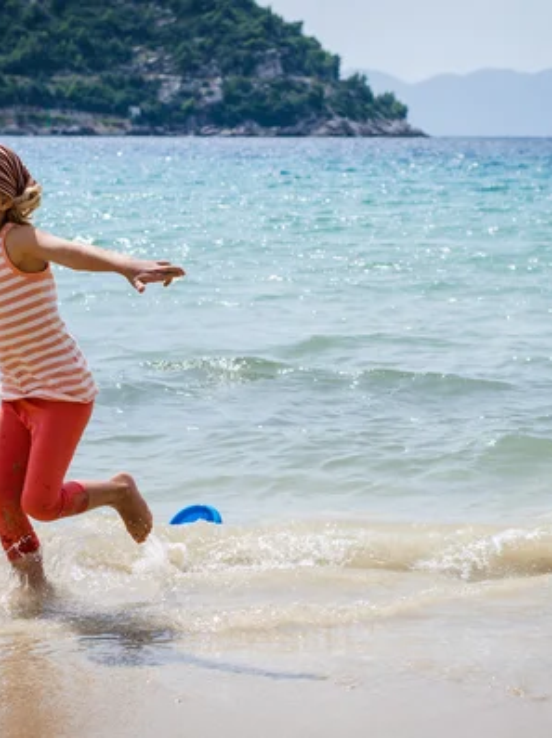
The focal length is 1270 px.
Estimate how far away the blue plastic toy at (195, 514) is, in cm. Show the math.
Edge pixels: (170, 520), (222, 519)
True span ≈ 22.1 cm
Apparent span = √((222 − 170)² + (520 − 519)²) = 52 px
Distance = focal length × true span ÷ apparent span = 1270 × 22.1 ÷ 52 = 539.8 cm
